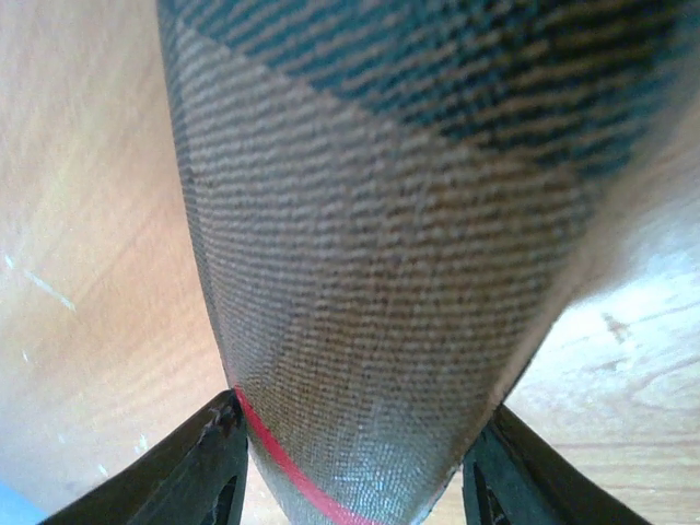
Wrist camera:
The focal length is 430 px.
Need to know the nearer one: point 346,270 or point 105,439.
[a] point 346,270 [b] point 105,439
[a]
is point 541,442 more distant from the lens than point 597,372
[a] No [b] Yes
[a]
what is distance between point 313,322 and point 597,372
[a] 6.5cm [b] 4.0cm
[a]
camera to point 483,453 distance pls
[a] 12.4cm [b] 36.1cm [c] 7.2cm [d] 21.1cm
[c]
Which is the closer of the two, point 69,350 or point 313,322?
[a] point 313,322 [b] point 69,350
[a]
